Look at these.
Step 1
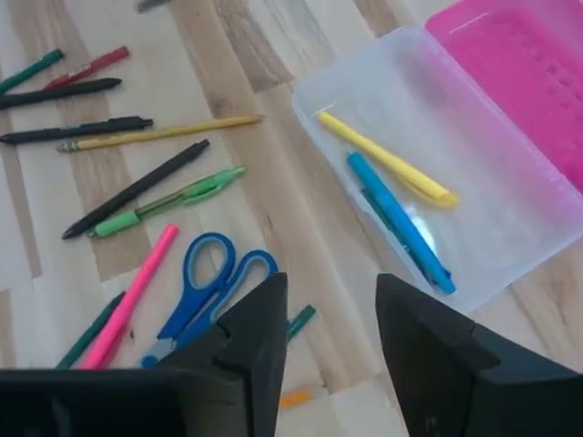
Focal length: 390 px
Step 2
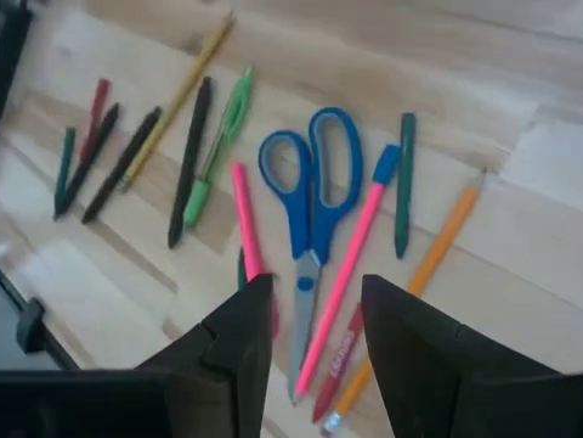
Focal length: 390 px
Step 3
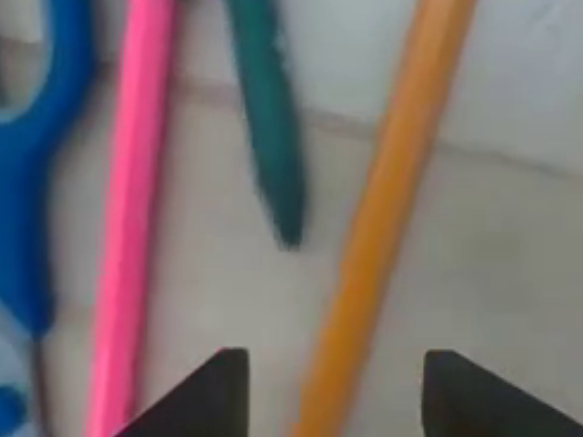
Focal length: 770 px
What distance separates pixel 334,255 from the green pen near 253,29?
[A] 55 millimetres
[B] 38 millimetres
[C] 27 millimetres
[B] 38 millimetres
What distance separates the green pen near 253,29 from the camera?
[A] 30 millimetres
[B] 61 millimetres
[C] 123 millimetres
[C] 123 millimetres
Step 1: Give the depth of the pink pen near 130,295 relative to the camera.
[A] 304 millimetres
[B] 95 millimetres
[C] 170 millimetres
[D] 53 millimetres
[A] 304 millimetres
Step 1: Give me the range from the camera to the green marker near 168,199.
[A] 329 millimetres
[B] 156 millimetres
[A] 329 millimetres
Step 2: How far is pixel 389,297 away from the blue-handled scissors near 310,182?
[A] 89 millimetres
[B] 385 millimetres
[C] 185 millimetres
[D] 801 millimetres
[C] 185 millimetres
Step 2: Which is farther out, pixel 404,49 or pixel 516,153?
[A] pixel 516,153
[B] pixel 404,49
[B] pixel 404,49
